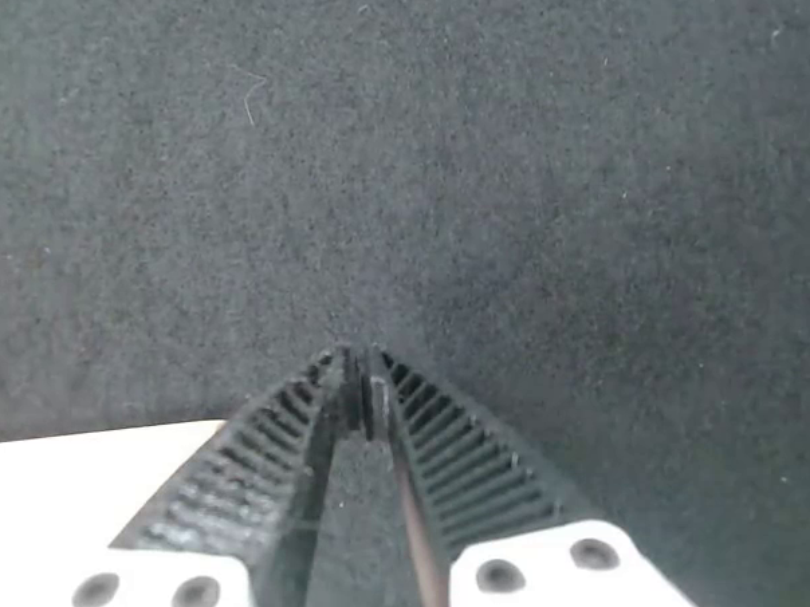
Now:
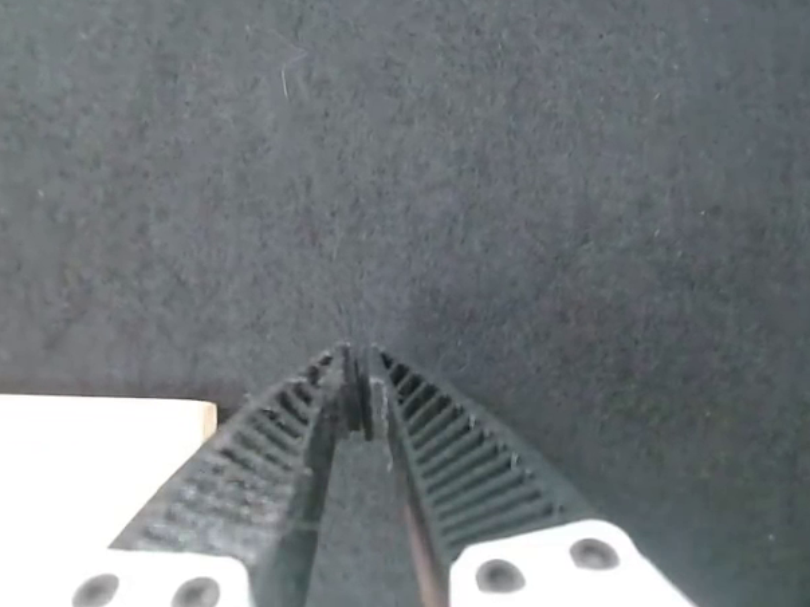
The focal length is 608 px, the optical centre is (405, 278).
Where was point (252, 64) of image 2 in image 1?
[217, 99]
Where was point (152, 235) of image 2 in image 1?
[150, 272]
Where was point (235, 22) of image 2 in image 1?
[196, 62]
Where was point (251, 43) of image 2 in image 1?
[213, 79]
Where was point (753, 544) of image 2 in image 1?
[767, 489]
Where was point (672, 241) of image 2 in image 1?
[641, 202]
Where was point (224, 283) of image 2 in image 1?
[222, 307]
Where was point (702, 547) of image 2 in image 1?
[715, 497]
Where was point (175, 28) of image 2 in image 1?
[142, 78]
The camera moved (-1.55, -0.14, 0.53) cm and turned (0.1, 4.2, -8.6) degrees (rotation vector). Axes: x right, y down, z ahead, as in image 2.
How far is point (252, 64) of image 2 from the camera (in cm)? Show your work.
In image 1: (217, 99)
Lens distortion: small
Without the rotation = (217, 99) rotated by (-0.1, -4.2, 8.6) degrees = (197, 66)
Disparity in x = 197 − 252 = -55 px
Pixels from centre = 197 − 405 = -208 px
Depth = (focal length × move right − pixels from centre × move ahead) / disparity = (608 × (-1.55) − (-208) × 0.53) / (-55) = (-942.4 − (-110.24)) / (-55) = -832.16 / (-55) = 15.1 cm
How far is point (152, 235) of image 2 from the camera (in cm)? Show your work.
In image 1: (150, 272)
Lens distortion: small
Without the rotation = (150, 272) rotated by (-0.1, -4.2, 8.6) degrees = (100, 230)
Disparity in x = 100 − 152 = -52 px
Pixels from centre = 100 − 405 = -305 px
Depth = (focal length × move right − pixels from centre × move ahead) / disparity = (608 × (-1.55) − (-305) × 0.53) / (-52) = (-942.4 − (-161.65)) / (-52) = -780.75 / (-52) = 15.0 cm
